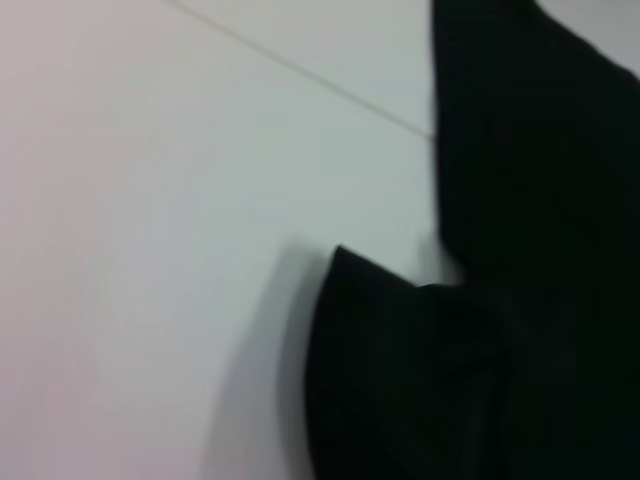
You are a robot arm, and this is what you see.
Prompt: The spot at pixel [154, 47] or the desk at [151, 250]: which one is farther away from the camera?
Response: spot at pixel [154, 47]

Prompt: The spot at pixel [22, 195] or the spot at pixel [288, 106]: which one is farther away from the camera?
Response: spot at pixel [288, 106]

Prompt: The spot at pixel [501, 405] or the spot at pixel [80, 350]: which one is farther away from the camera?
Response: spot at pixel [501, 405]

Prompt: Quick one: depth of the spot at pixel [126, 172]? (in centimetres) Just the number.
Response: 26.8

Prompt: Depth of the spot at pixel [172, 294] from the viewer? (in centimetres) Just the number.
Response: 24.8

Prompt: Determine the distance from the spot at pixel [126, 172] to the desk at [151, 250]. (in centimetres) Just the number.
Response: 4.0

Prompt: From the spot at pixel [172, 294], how far is the spot at pixel [80, 350]? (in centimetres) Just the number.
Response: 4.3

